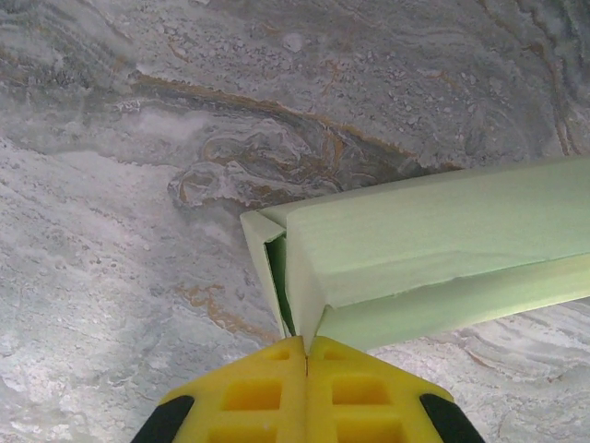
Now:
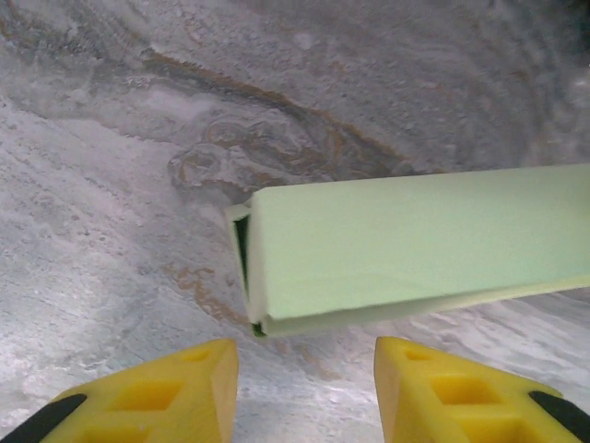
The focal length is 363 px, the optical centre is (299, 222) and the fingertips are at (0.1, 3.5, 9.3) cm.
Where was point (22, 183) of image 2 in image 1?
[32, 219]
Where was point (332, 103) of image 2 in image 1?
[328, 106]
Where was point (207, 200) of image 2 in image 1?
[210, 218]
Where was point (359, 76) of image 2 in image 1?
[356, 72]
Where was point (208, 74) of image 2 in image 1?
[198, 90]
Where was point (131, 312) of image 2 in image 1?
[149, 331]
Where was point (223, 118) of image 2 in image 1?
[217, 134]
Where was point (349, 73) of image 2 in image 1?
[344, 71]
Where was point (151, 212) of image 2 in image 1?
[157, 236]
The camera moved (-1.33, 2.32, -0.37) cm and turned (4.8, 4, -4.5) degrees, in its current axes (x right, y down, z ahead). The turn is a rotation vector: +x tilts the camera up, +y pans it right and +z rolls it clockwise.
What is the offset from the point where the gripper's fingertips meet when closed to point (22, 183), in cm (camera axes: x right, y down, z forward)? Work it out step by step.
Same point in image 1: (32, 219)
Lens distortion: small
With the camera's turn undone = (32, 219) rotated by (-4.8, -4, 4.5) degrees = (-9, 227)
Shift in y = 227 - 183 = 44 px
Pixels from centre = 227 - 222 = 5 px
Depth = (focal length * move down - pixels from centre * move ahead) / shift = (363 * 2.32 - 5 * (-0.37)) / 44 = (842.16 - (-1.85)) / 44 = 844.01 / 44 = 19.2 cm
Right of the camera ~ -14.9 cm
Down from the camera ~ -2.1 cm
Offset = (right, down, depth) - fingertips = (-14.9, -2.1, 19.2) - (0.1, 3.5, 9.3) = (-15.0, -5.6, 9.9) cm
Between the fingers? no
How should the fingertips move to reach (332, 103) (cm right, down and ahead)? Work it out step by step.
Same point in image 1: (328, 106)
Lens distortion: small
With the camera's turn undone = (328, 106) rotated by (-4.8, -4, 4.5) degrees = (310, 141)
Shift in y = 141 - 103 = 38 px
Pixels from centre = 141 - 222 = -81 px
Depth = (focal length * move down - pixels from centre * move ahead) / shift = (363 * 2.32 - (-81) * (-0.37)) / 38 = (842.16 - 29.97) / 38 = 812.19 / 38 = 21.4 cm
Right of the camera = (x - centre x) * depth / focal length = (332 - 299) * 21.4 / 363 = 1.9 cm
Down from the camera = (y - centre y) * depth / focal length = (103 - 222) * 21.4 / 363 = -7.0 cm
Offset = (right, down, depth) - fingertips = (1.9, -7.0, 21.4) - (0.1, 3.5, 9.3) = (1.8, -10.5, 12.1) cm
Between the fingers? no
